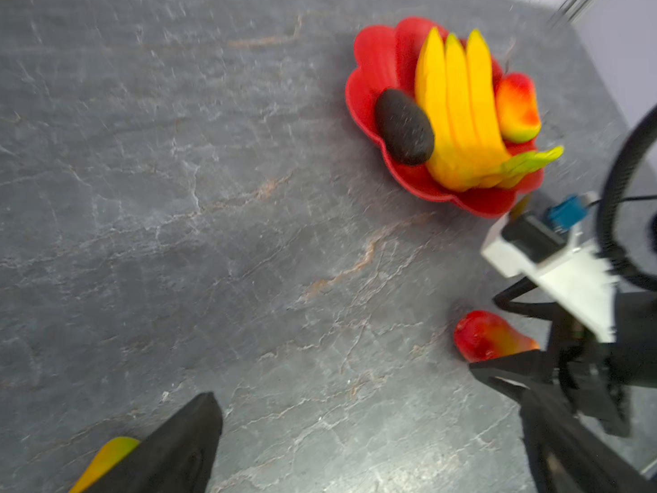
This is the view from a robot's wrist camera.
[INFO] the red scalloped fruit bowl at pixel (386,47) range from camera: 14.1 inches
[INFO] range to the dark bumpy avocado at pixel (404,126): 12.3 inches
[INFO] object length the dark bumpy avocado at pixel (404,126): 3.4 inches
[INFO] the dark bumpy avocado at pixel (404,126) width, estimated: 2.0 inches
